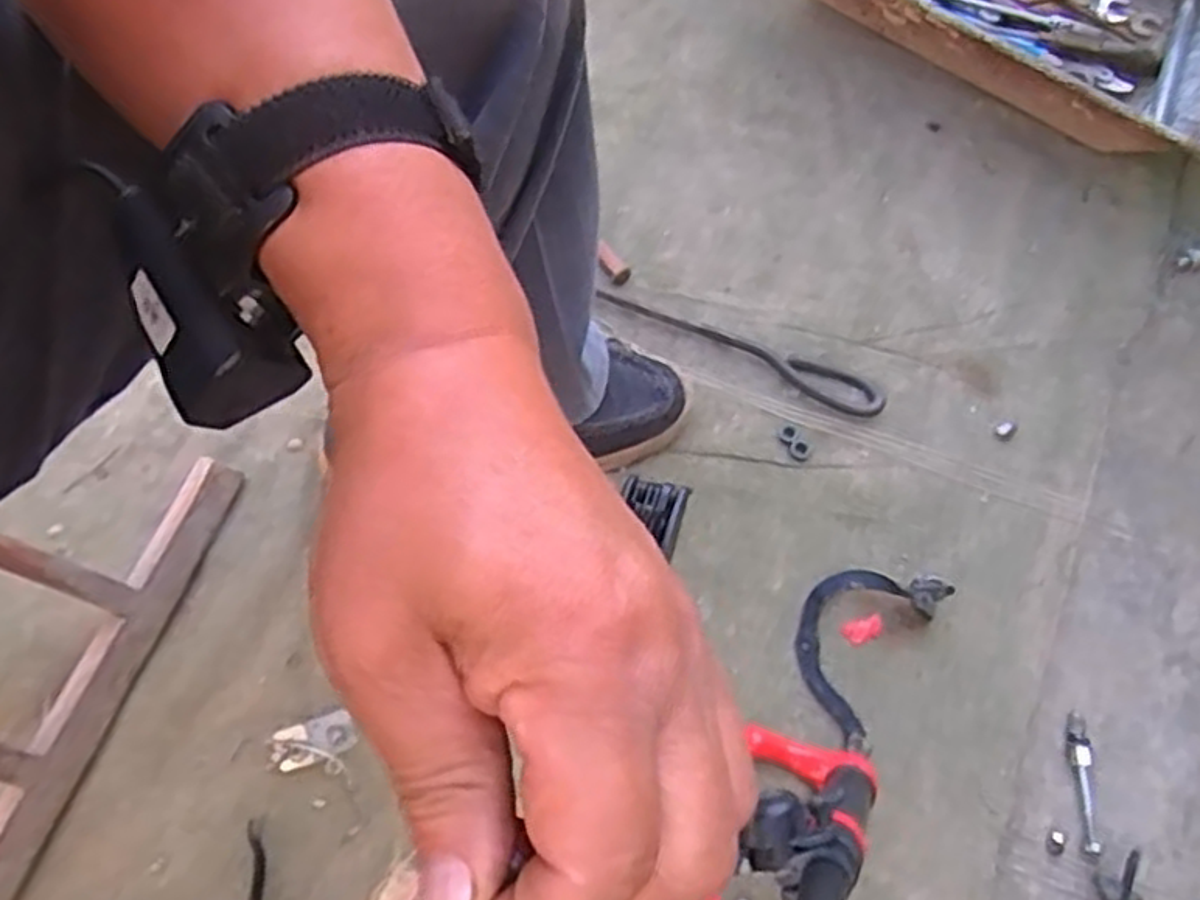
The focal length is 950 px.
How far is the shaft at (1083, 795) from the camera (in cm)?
60.3
